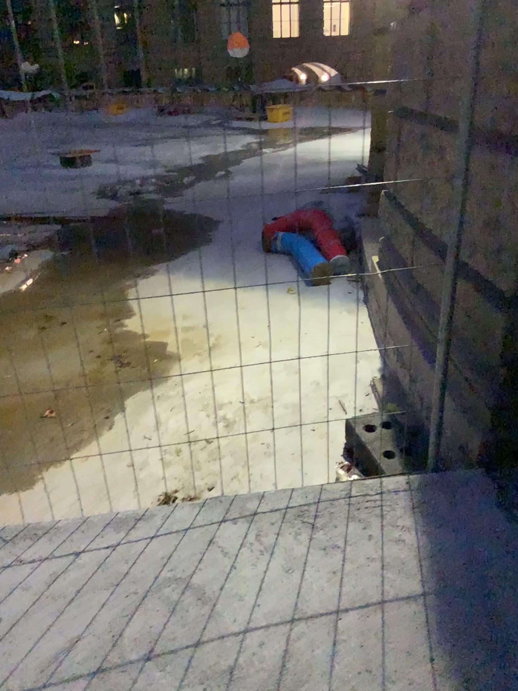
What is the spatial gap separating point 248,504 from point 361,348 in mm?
1959

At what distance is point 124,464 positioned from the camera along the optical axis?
8.60 ft

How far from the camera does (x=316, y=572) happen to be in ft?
5.78

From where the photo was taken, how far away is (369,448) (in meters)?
2.42

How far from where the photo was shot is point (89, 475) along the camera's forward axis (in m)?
2.55

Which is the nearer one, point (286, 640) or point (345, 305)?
point (286, 640)

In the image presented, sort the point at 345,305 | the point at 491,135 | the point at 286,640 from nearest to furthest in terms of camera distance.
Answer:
the point at 286,640 → the point at 491,135 → the point at 345,305

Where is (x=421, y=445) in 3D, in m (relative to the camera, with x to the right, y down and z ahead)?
(0.76, 0.50, 2.66)

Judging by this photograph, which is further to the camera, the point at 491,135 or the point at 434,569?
the point at 491,135

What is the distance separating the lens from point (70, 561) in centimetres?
187

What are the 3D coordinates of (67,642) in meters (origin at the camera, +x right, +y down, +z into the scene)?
(-0.53, 0.85, 1.61)

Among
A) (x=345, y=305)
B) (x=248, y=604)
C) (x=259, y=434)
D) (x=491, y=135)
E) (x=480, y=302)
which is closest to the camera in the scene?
(x=248, y=604)

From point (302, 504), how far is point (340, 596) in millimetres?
408

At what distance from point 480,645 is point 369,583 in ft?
1.09

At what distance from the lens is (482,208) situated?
217 cm

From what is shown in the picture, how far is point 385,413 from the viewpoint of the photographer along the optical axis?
266 centimetres

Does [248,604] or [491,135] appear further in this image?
[491,135]

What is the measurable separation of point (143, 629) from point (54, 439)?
1.60 m

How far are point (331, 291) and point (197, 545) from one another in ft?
9.99

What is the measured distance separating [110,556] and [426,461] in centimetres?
138

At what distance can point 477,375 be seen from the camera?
226 centimetres

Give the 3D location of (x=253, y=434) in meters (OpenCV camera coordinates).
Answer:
(-0.02, 0.47, 2.76)

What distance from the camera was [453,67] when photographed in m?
2.32
